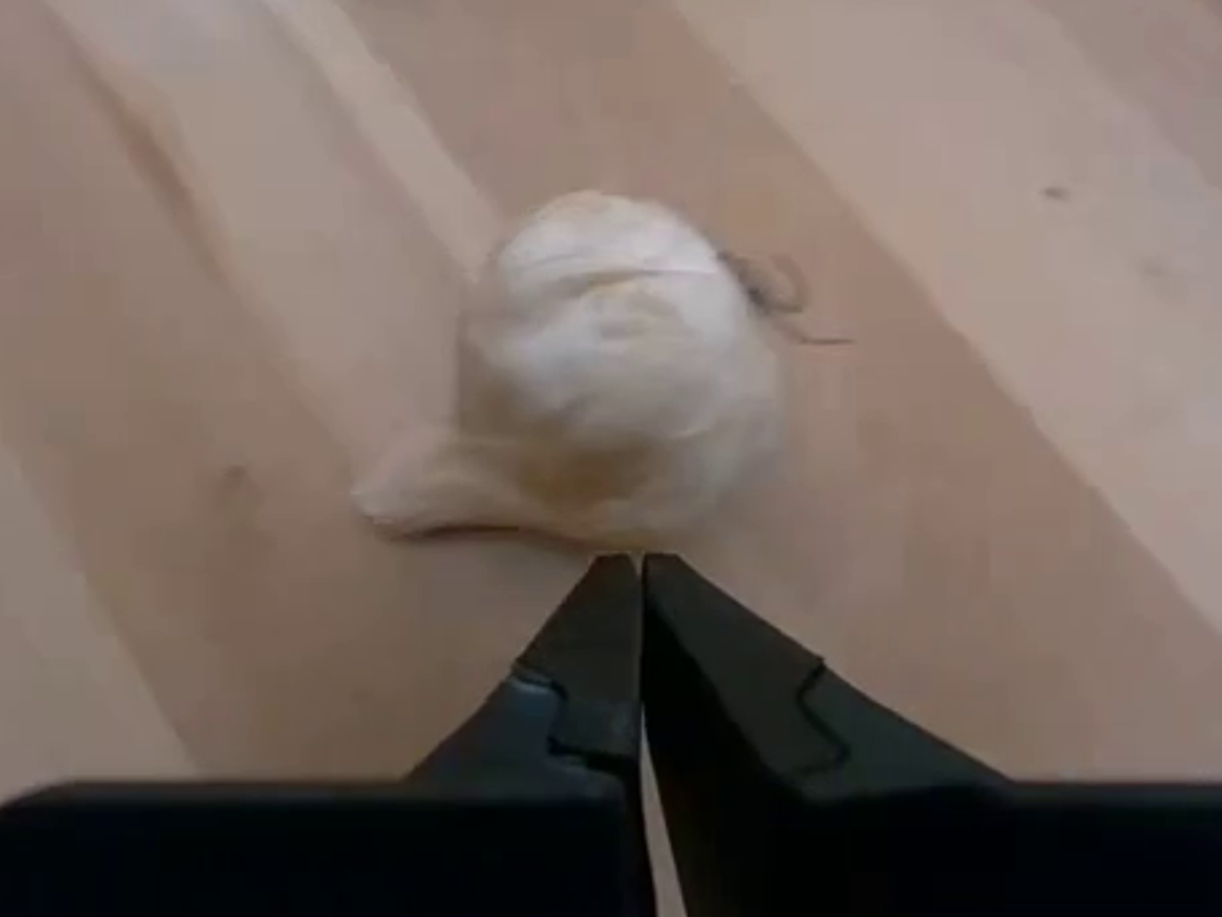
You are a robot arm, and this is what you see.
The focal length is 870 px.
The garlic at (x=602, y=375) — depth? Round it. Around 4 in.
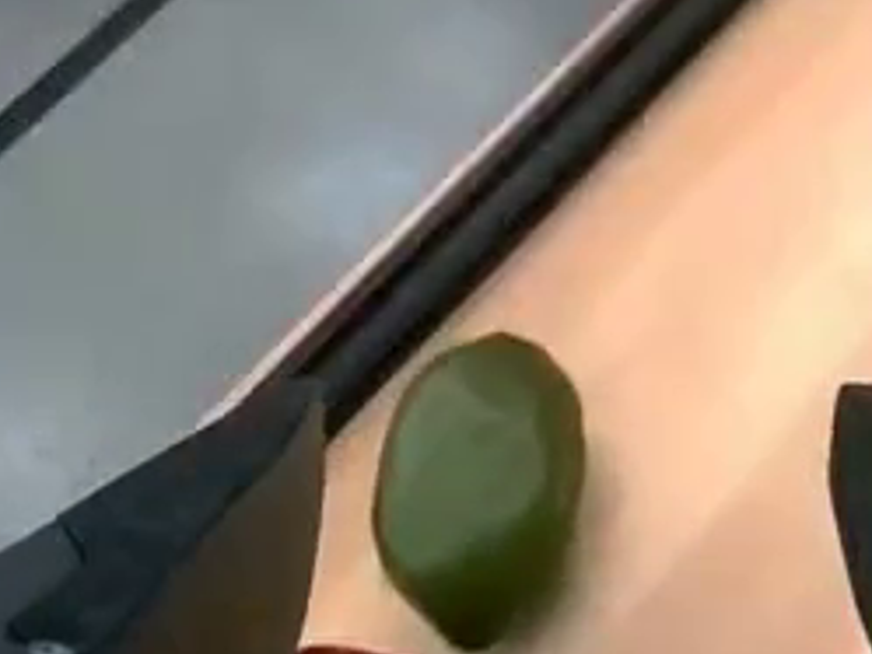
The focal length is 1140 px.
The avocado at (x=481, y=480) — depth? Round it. Around 10 in.
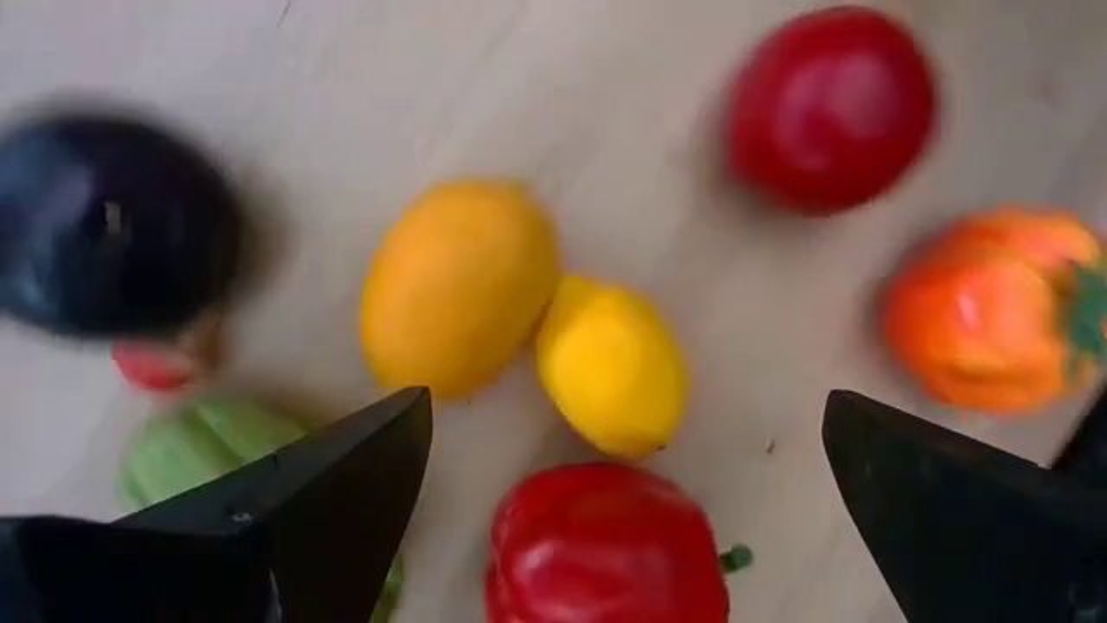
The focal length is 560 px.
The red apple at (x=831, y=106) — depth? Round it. Around 7 in.
